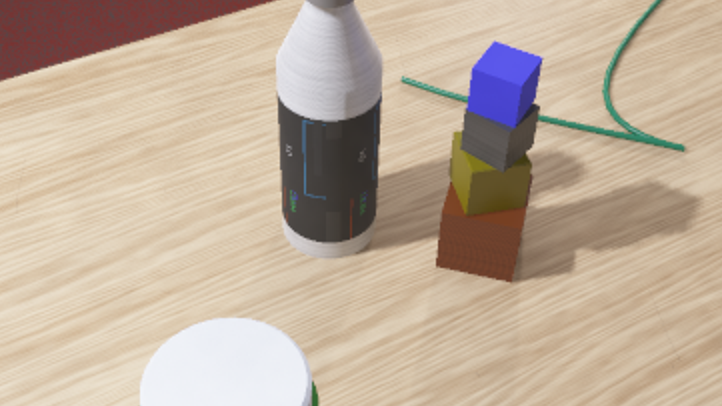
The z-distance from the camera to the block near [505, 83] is 21 in.
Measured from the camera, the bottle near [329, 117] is 22 in away.
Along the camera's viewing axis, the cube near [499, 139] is 22 in out.
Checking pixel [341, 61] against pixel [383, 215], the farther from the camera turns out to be pixel [383, 215].
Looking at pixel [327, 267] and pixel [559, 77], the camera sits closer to pixel [327, 267].
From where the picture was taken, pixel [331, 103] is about 22 in away.
